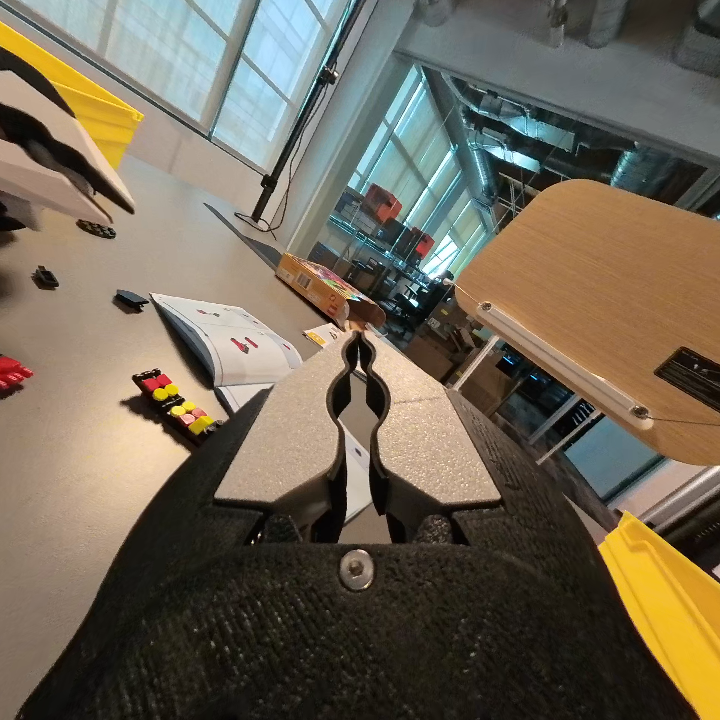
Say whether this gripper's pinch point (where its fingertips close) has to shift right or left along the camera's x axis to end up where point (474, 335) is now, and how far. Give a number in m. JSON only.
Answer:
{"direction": "right", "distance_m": 1.621}

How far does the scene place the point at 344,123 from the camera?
3.065 metres

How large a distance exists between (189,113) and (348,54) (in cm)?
168.5

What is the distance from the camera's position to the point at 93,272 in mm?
262

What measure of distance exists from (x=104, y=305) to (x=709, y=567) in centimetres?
320.6

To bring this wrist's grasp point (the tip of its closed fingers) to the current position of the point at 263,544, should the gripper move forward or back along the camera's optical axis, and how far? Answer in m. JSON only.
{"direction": "back", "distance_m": 0.098}

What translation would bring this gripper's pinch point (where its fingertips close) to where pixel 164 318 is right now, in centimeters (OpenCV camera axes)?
(-17.3, -2.3, 11.5)

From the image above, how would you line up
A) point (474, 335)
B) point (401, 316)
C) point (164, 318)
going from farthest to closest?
1. point (401, 316)
2. point (474, 335)
3. point (164, 318)

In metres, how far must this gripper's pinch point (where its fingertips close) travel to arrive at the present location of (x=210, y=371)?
0.146

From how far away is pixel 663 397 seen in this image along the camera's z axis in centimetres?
30.3

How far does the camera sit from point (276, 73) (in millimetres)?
2777

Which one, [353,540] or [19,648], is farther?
[353,540]

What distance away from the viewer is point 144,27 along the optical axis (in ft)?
6.824

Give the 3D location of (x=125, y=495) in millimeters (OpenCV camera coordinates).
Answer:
(-110, 64, 142)

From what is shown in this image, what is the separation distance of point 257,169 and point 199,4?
110.6 centimetres

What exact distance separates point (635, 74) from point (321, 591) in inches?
133.14

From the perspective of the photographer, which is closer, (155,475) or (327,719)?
(327,719)

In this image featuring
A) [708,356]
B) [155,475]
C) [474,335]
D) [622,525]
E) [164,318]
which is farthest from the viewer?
[474,335]

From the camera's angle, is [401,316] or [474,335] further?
[401,316]

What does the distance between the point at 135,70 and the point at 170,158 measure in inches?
21.10

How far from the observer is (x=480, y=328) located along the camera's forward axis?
13.487 ft

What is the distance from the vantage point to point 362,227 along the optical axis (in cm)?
377.9

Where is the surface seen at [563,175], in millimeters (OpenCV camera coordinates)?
(2524, -2288, 3742)

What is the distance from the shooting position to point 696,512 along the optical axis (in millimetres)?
1867

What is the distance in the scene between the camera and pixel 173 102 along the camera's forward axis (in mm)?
2415

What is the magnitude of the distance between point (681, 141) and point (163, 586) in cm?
317.7

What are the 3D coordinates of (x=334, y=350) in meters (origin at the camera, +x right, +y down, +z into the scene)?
(-0.010, -0.004, 0.117)
